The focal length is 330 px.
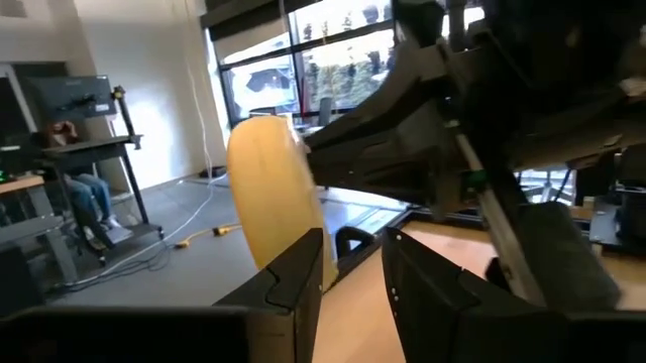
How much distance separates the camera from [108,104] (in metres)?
3.260

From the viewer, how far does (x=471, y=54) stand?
0.143 meters

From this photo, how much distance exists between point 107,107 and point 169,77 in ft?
4.976

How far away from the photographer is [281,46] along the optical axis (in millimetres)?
4195

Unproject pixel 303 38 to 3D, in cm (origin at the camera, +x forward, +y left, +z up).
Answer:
(399.0, 27.5, 179.5)

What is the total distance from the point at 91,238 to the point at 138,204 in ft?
1.666

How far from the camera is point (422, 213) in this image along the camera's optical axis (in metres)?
0.674

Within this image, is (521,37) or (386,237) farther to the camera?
(521,37)

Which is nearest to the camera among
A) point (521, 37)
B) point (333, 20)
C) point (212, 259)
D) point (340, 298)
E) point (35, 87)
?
point (521, 37)

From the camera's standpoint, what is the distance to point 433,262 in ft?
0.250

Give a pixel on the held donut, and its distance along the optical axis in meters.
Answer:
(267, 192), 0.121 meters

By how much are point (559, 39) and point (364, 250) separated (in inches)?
19.20

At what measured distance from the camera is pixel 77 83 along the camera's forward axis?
3.067 meters

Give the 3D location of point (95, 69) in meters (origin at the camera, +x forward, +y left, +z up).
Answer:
(3.911, 2.790, 1.406)

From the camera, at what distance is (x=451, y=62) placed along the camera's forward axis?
14.4 cm

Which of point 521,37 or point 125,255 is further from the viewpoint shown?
point 125,255

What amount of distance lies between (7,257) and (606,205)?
2.904 metres

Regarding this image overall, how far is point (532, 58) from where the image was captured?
12.4 centimetres
